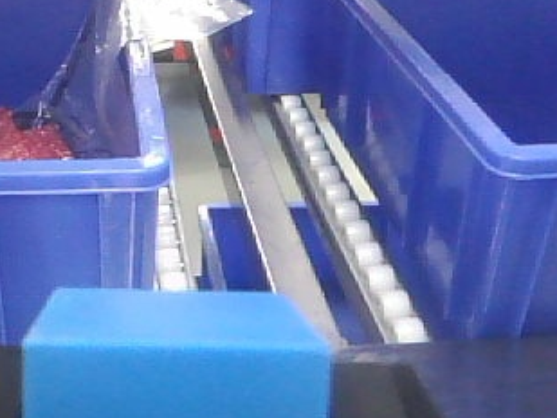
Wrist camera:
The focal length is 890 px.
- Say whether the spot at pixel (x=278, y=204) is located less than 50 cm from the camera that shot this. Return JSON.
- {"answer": false}
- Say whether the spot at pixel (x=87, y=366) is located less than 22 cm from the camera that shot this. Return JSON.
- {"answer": true}
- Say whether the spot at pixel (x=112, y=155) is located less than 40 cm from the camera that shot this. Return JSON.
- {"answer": false}
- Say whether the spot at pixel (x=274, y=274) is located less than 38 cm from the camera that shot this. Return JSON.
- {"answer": false}
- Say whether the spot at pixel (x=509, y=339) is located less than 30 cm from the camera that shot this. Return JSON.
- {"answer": false}
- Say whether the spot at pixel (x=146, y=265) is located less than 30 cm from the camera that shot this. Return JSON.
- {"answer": false}
